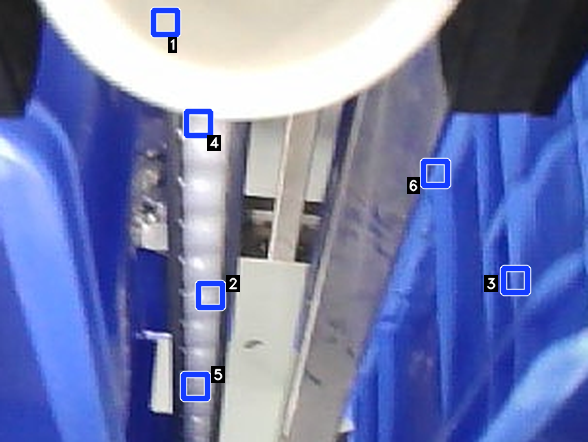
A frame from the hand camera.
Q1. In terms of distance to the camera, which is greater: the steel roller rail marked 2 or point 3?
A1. steel roller rail marked 2

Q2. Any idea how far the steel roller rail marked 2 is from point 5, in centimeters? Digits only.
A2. 13.1

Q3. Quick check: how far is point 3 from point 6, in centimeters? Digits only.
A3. 14.0

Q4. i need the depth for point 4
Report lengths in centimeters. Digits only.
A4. 47.7

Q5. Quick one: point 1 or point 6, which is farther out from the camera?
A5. point 6

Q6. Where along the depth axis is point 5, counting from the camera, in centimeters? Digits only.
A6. 72.5

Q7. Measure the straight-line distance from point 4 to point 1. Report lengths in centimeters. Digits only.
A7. 37.8

